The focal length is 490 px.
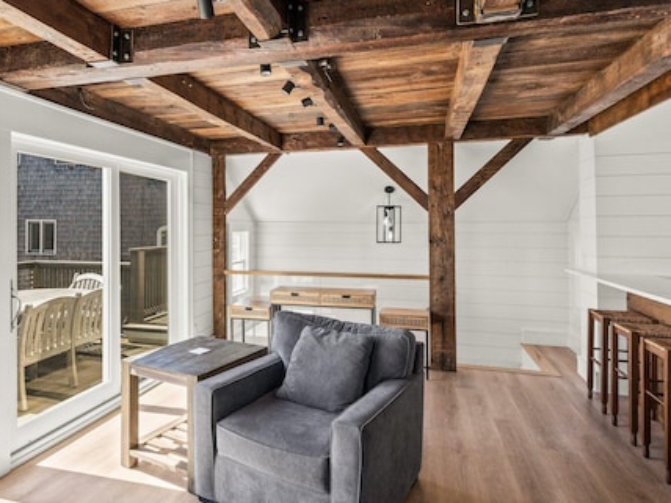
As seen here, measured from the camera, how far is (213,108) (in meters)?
3.39

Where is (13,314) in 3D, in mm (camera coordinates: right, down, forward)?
(-1916, 376, 2695)

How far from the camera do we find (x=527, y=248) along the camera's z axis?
645cm

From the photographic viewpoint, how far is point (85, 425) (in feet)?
11.0

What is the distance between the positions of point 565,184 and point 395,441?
4.41 meters

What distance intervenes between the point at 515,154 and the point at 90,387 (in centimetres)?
424

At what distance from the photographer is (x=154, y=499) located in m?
2.53

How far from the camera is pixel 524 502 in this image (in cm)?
273

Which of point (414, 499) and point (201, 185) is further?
point (201, 185)

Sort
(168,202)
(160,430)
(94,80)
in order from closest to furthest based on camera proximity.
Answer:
(94,80) → (160,430) → (168,202)

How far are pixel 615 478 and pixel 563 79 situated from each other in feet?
7.90

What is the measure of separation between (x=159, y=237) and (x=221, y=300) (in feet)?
3.81

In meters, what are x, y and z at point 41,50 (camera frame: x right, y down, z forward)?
(-1.52, -1.04, 2.30)

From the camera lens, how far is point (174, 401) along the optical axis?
3876 mm

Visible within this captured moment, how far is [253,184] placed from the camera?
17.7 ft

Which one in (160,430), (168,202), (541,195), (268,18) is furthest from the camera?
(541,195)

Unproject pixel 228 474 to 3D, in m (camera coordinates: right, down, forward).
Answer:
(-0.54, 1.09, 2.41)

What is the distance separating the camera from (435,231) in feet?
15.9

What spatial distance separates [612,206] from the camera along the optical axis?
436 cm

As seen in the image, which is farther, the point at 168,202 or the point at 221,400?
the point at 168,202

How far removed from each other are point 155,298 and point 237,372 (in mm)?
2202

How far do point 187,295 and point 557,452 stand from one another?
3370 mm
